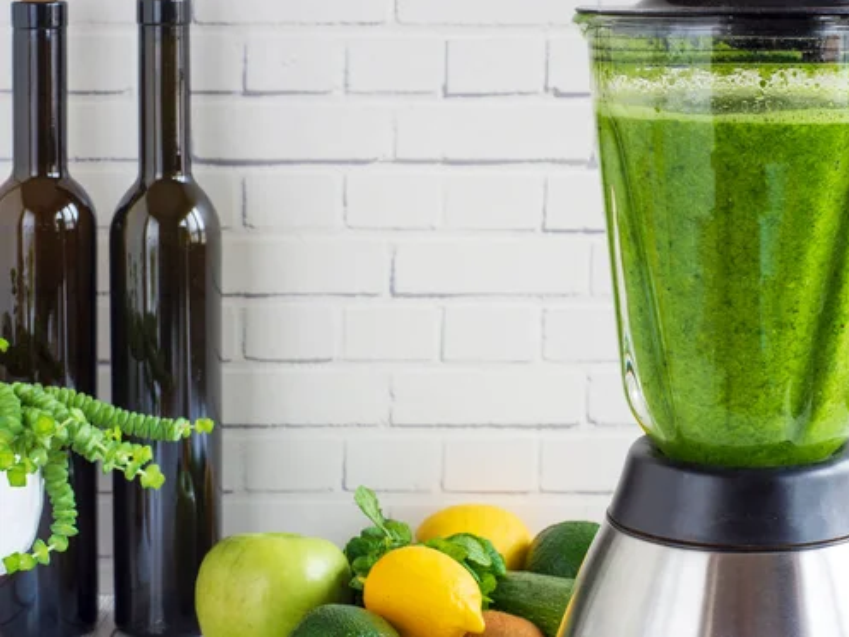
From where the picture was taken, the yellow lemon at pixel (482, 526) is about 126.8 cm away.
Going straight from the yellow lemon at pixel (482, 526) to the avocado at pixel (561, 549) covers 5.3 cm.
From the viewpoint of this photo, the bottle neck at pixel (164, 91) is 121.9 cm away.
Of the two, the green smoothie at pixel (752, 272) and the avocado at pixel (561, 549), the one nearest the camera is the green smoothie.
